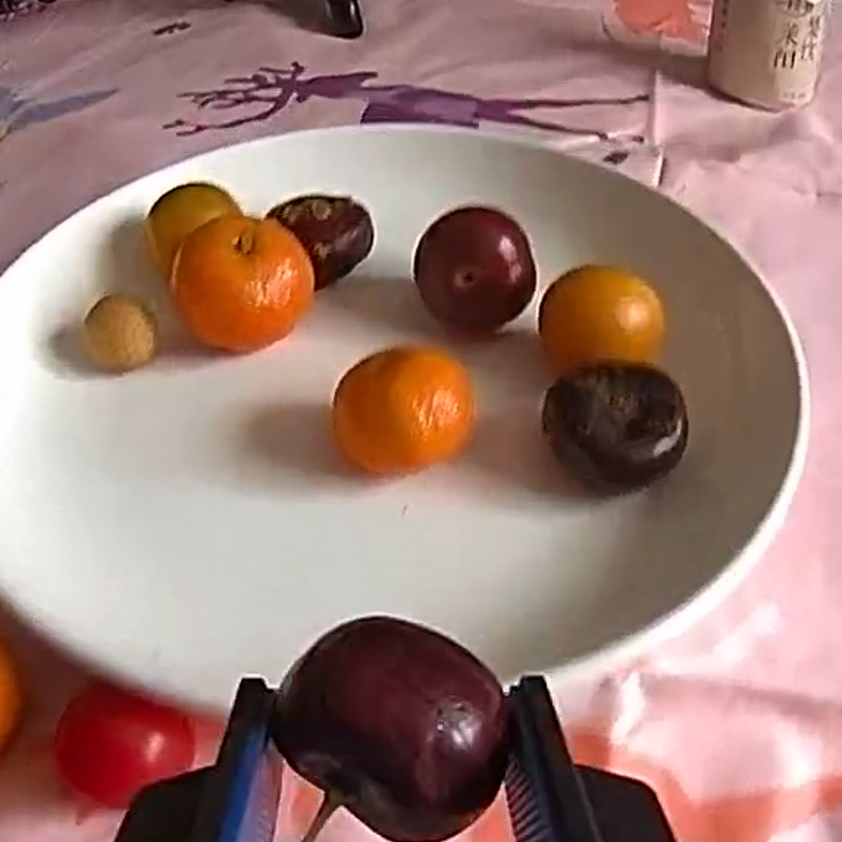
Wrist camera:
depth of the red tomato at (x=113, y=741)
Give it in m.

That's 0.179 meters.

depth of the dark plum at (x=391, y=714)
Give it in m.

That's 0.103 meters.

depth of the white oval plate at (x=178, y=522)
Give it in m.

That's 0.244 meters.

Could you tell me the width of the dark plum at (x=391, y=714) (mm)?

Probably around 29 millimeters.

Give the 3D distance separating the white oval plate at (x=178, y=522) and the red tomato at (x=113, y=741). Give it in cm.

Straight line: 7.8 centimeters.

